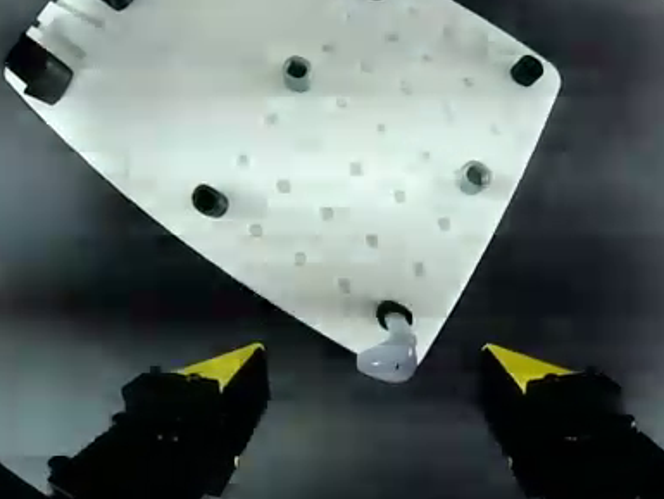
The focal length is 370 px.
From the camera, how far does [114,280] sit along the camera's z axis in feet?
0.466

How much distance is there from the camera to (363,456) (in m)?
0.140

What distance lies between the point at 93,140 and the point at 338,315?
0.446 feet

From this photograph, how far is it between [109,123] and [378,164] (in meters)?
0.125

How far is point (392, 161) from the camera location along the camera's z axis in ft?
0.447

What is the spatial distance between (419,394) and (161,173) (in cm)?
13.9

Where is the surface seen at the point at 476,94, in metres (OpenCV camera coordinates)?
(0.060, -0.066, 0.137)

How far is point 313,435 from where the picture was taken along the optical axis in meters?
0.140

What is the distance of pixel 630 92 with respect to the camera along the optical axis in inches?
5.61

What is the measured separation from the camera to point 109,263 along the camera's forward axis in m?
0.142

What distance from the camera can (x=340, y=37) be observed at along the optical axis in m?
0.138

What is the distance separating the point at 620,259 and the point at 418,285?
0.109m

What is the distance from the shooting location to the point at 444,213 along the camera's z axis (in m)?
0.135

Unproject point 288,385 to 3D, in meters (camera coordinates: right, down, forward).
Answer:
(-0.019, 0.055, 0.141)

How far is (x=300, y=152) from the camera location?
13.7 cm

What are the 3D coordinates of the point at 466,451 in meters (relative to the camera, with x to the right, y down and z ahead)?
(0.057, 0.093, 0.139)

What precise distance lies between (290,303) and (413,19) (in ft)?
0.436

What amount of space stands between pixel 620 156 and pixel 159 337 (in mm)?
238
